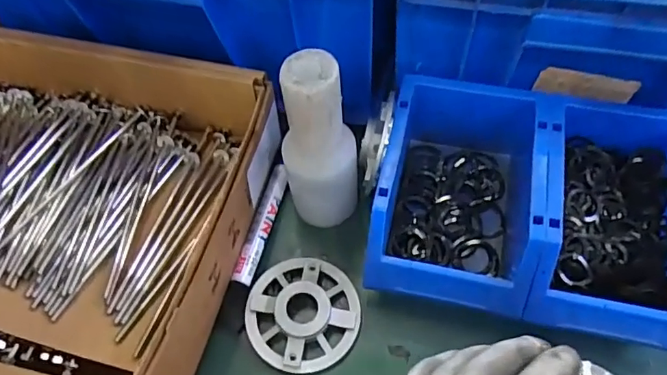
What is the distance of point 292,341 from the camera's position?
340 mm

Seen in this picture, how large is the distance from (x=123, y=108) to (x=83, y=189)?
0.091m

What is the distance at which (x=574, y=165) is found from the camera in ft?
1.216

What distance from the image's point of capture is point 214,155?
403 millimetres

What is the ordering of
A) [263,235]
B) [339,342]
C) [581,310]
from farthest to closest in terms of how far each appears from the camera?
[263,235]
[339,342]
[581,310]

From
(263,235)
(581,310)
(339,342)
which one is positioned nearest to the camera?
(581,310)

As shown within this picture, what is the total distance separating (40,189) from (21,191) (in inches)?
0.48

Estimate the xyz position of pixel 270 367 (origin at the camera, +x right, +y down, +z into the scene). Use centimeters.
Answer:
(-4.3, 12.2, 34.0)

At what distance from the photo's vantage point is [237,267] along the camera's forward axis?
37.0 centimetres

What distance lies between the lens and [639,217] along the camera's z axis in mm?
359

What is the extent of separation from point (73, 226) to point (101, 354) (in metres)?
0.098

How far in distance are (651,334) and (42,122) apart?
1.571 feet

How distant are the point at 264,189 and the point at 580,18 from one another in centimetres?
25.1

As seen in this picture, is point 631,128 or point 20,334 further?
point 631,128

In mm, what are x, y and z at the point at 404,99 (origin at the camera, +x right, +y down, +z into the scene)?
(51, -64, 364)

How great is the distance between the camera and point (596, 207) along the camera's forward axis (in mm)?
360

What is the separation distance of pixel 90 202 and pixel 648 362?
403 mm

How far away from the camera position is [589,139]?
36.7 centimetres

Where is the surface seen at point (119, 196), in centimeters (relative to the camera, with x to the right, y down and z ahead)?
(-15.8, 0.7, 37.0)

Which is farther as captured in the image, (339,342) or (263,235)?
(263,235)

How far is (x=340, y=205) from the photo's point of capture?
37.7 centimetres

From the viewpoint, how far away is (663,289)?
32.7 centimetres

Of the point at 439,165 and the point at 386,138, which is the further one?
the point at 439,165
